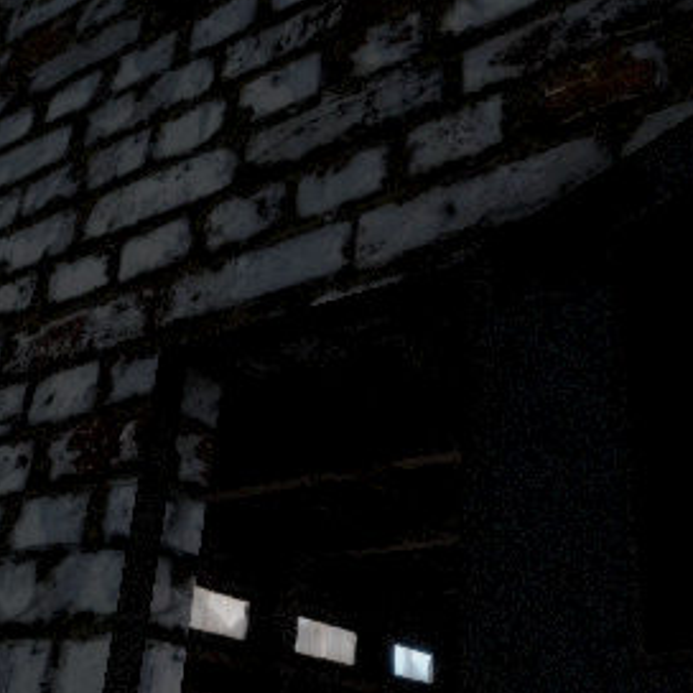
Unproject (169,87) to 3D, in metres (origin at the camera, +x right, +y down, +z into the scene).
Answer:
(-0.68, -1.00, 3.56)

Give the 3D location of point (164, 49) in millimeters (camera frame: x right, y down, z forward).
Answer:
(-723, -1191, 3721)

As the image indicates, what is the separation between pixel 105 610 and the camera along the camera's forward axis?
2452 millimetres

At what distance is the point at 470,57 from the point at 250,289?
98 cm

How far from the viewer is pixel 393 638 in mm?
22269

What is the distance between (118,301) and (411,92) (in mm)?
1274

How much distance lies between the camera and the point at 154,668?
2477 mm

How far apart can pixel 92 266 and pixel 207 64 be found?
0.91 meters

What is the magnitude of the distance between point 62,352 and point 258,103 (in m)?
1.16

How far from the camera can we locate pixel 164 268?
9.99 ft

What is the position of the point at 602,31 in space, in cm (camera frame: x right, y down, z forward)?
(73, -86, 236)

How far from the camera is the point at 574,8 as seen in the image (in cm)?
246

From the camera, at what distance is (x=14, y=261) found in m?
3.67

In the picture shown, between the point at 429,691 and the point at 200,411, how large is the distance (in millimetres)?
23933

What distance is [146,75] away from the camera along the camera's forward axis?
12.2 ft

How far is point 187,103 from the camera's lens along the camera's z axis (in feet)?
11.3

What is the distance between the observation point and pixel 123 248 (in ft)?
10.7
